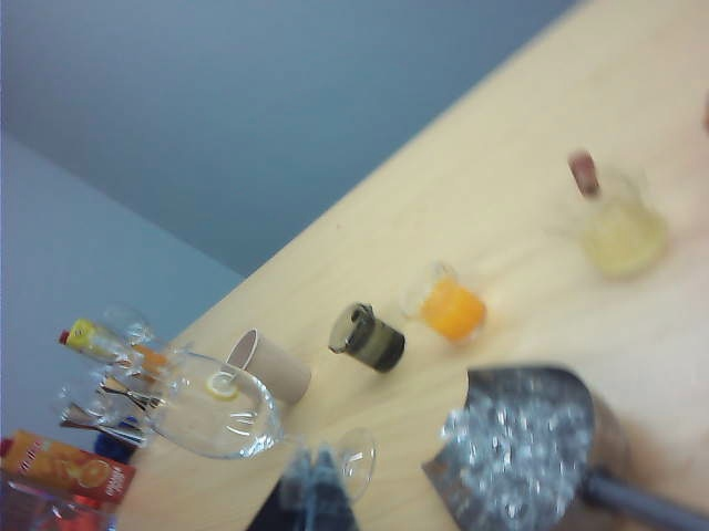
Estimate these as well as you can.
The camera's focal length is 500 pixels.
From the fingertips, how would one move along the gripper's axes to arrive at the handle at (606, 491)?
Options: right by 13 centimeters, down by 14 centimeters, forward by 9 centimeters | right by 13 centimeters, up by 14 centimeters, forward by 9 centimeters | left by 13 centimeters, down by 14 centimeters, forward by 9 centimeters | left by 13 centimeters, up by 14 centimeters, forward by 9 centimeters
right by 13 centimeters, down by 14 centimeters, forward by 9 centimeters
